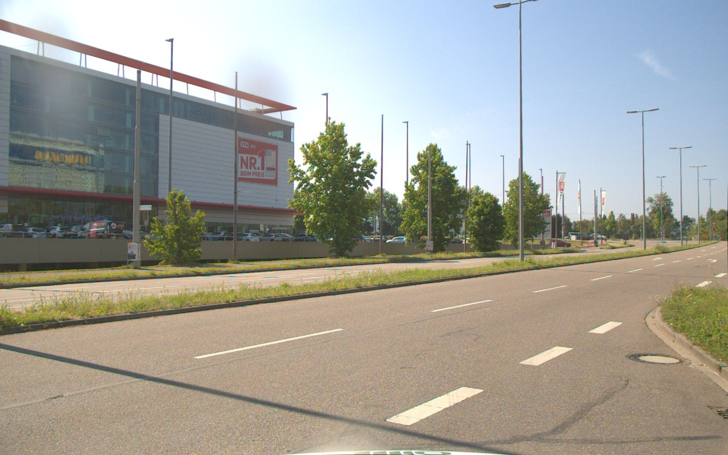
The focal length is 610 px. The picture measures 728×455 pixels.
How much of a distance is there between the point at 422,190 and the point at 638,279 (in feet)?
124

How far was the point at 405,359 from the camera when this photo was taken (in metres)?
7.80

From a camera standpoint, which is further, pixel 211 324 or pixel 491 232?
pixel 491 232

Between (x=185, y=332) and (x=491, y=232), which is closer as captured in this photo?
(x=185, y=332)

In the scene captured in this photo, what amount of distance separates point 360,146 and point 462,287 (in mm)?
29001

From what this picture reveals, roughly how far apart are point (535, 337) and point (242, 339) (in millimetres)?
4520

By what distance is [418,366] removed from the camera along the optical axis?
7350 mm

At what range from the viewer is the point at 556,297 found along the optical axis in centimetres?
1599

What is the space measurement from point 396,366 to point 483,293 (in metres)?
9.55

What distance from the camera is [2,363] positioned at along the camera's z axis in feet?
23.9

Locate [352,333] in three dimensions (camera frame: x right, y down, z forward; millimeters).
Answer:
(-273, 1665, 9712)

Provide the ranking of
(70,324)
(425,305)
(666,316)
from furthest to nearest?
(425,305) > (666,316) > (70,324)

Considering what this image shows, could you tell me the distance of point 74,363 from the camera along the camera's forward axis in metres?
7.38

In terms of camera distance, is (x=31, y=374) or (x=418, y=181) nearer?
(x=31, y=374)

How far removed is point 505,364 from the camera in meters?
7.48

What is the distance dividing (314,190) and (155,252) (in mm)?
15255

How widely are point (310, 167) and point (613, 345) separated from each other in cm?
4035

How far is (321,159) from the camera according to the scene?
46.4m

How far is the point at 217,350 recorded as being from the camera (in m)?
8.28

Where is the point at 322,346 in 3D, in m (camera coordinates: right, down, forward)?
(-0.67, 1.65, 8.66)

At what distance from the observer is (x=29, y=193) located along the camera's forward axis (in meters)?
79.1

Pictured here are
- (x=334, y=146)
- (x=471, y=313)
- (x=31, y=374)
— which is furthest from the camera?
(x=334, y=146)

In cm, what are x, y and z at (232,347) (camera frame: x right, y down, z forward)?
(-193, 165, 860)
